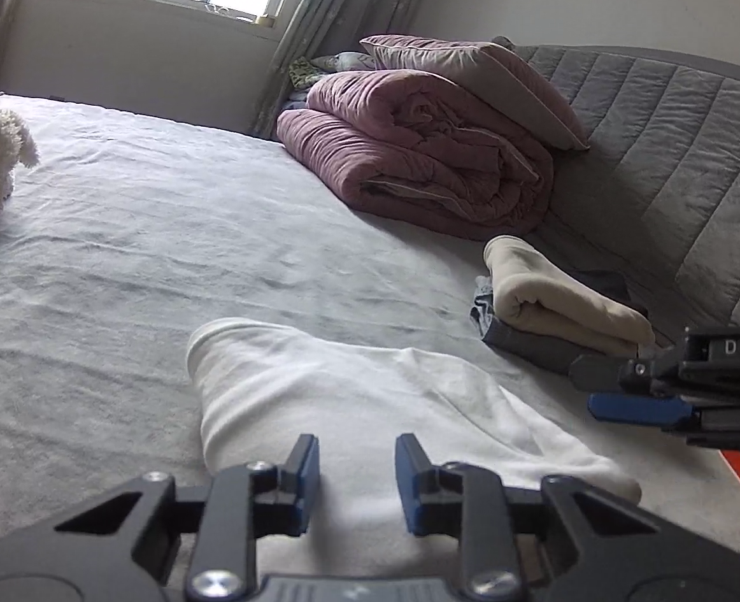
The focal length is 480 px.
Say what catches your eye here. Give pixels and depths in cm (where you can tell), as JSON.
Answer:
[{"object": "white garment", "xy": [362, 401]}, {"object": "bed", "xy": [107, 267], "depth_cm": 33.9}]

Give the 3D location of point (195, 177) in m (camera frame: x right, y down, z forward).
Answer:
(-0.275, -0.200, 0.708)

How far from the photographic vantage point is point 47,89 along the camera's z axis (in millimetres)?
1794

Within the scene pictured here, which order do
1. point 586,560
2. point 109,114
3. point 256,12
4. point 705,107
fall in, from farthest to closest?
point 256,12
point 109,114
point 705,107
point 586,560

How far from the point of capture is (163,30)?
191.8 centimetres

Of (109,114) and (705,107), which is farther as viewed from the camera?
(109,114)

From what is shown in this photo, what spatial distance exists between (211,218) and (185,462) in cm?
39.0

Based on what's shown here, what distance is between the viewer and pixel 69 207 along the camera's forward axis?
0.423 meters

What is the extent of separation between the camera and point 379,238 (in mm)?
711

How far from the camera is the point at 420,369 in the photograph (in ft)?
0.863

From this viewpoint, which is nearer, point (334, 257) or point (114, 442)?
point (114, 442)

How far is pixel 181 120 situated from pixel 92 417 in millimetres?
2318

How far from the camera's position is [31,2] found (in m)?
1.547

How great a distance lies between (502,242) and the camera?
57.0 cm

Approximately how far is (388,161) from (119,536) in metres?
0.874

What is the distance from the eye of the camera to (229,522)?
2.94 inches

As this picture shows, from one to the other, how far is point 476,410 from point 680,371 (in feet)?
0.357

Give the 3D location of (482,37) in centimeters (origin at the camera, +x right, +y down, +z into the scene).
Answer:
(46.2, -107.7, 169.4)
